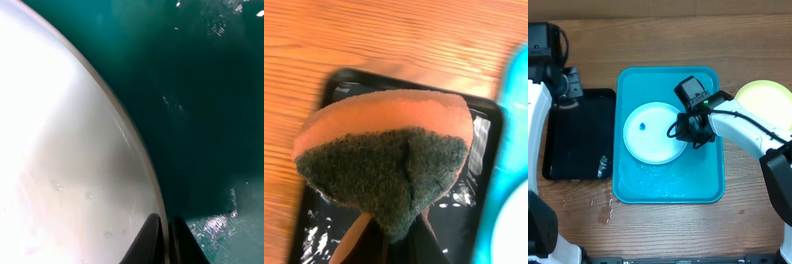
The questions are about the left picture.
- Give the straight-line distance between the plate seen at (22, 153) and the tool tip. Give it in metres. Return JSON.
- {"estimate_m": 0.065}
